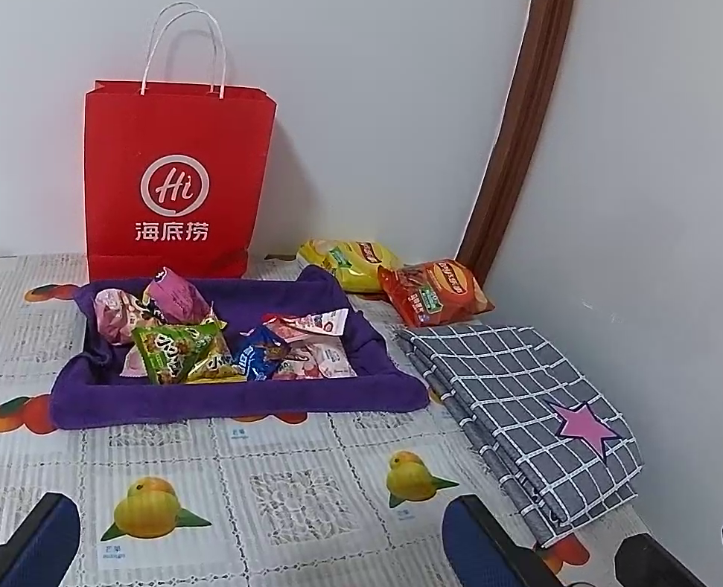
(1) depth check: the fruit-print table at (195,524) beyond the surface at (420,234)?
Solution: No
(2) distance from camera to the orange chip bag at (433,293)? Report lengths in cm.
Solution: The depth of the orange chip bag at (433,293) is 69.1 centimetres.
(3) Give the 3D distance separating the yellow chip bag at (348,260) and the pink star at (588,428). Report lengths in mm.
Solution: The distance separating the yellow chip bag at (348,260) and the pink star at (588,428) is roughly 426 millimetres.
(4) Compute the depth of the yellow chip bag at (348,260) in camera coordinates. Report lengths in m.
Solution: The yellow chip bag at (348,260) appears at a camera distance of 0.706 metres.
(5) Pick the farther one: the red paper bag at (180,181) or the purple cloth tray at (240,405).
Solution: Measured from the camera, the farther of the red paper bag at (180,181) and the purple cloth tray at (240,405) is the red paper bag.
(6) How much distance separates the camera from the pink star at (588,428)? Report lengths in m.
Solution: The pink star at (588,428) is at a depth of 0.531 metres.
